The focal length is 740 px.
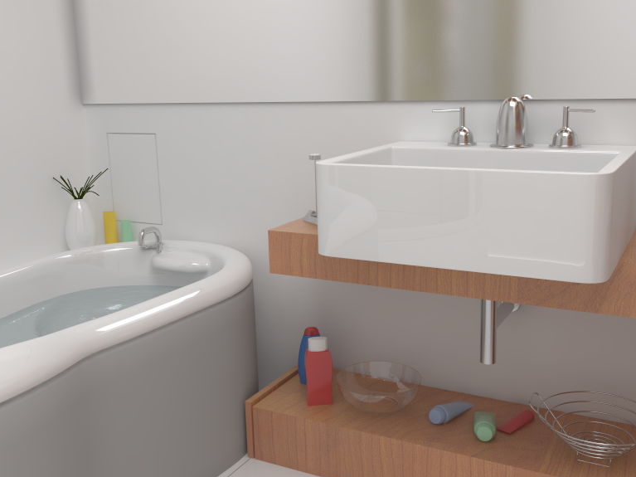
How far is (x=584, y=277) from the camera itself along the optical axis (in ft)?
4.78

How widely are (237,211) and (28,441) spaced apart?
125 cm

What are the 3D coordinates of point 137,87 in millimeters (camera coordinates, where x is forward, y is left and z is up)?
(2597, 643, 537)

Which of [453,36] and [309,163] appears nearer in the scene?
[453,36]

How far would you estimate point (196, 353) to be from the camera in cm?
200

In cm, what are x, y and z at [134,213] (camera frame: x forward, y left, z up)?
(274, 68, 9)

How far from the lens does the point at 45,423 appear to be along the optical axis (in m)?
1.44

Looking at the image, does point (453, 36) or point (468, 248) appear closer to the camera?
point (468, 248)

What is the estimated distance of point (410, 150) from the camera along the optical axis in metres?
2.01

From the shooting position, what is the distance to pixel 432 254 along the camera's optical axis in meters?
1.60

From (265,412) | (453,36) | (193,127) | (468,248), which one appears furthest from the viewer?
(193,127)

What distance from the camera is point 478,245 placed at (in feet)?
5.08

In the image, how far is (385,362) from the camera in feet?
7.42

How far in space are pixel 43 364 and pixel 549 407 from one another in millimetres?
1395

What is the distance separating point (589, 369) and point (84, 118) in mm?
1958

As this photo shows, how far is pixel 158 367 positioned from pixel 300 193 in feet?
2.52

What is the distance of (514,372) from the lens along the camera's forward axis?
7.05 feet

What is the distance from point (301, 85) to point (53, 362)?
118 centimetres

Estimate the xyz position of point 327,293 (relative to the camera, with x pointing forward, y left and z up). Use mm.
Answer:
(2401, -30, -178)

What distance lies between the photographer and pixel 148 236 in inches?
108

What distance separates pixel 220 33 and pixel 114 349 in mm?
1138

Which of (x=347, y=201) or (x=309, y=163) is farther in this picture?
(x=309, y=163)

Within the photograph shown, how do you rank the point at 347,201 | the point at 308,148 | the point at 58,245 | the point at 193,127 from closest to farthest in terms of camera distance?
1. the point at 347,201
2. the point at 308,148
3. the point at 193,127
4. the point at 58,245
